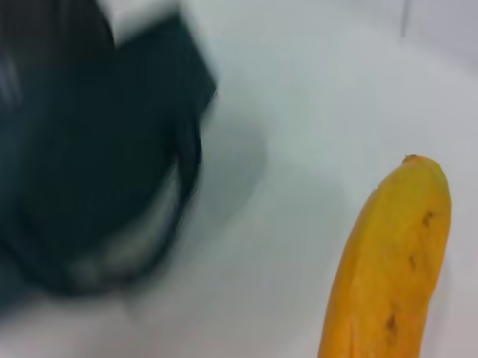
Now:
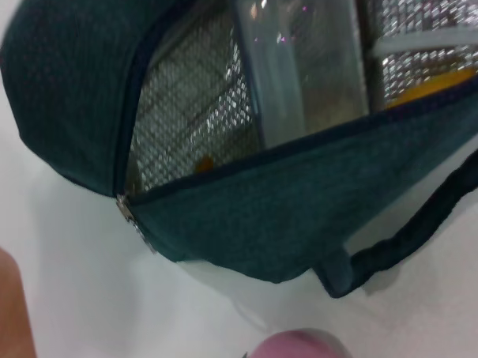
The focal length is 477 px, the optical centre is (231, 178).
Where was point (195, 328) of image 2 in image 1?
out of view
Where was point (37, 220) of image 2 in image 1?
out of view
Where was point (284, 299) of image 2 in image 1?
[61, 342]
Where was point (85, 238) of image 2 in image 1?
out of view
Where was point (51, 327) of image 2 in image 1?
out of view
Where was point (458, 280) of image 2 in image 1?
[206, 297]
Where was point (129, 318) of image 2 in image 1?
out of view
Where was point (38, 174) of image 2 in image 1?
out of view
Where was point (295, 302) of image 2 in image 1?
[72, 342]
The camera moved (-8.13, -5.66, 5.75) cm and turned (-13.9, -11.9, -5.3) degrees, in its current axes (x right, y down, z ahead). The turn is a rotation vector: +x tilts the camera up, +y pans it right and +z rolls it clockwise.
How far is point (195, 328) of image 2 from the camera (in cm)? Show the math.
Match in image 1: out of view, so can't triangulate
Depth ~ 30.8 cm
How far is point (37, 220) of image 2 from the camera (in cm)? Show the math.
Match in image 1: out of view, so can't triangulate
Depth ~ 38.8 cm
